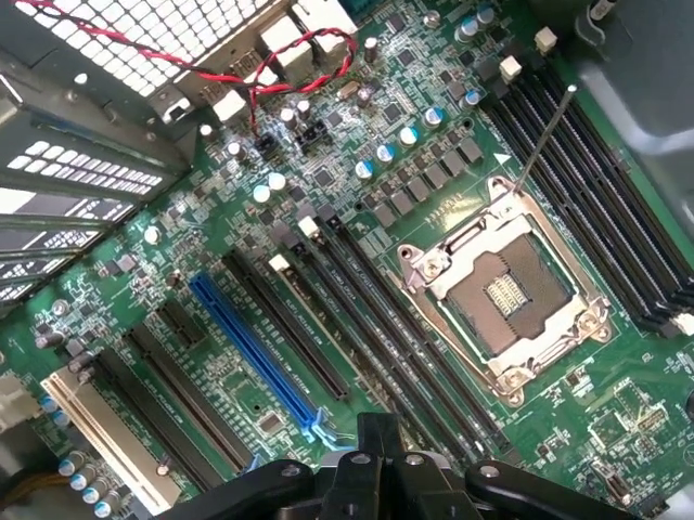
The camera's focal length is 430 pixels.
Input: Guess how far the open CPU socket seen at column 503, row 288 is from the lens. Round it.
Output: 0.21 m
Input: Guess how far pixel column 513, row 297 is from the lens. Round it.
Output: 0.22 m
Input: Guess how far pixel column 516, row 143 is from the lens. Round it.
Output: 0.20 m
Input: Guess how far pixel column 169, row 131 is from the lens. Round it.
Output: 0.20 m
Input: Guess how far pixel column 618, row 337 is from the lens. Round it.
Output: 0.22 m
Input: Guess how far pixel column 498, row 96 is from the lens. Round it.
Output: 0.19 m
